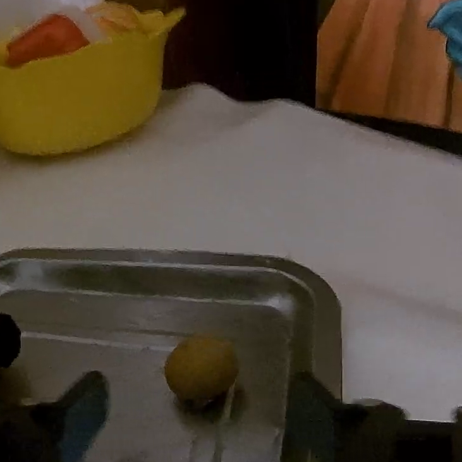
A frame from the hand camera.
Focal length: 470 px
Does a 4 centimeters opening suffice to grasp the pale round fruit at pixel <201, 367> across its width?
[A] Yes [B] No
A
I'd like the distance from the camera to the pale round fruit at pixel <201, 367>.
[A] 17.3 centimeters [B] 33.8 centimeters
A
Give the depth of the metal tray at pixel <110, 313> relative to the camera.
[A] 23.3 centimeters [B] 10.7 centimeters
A
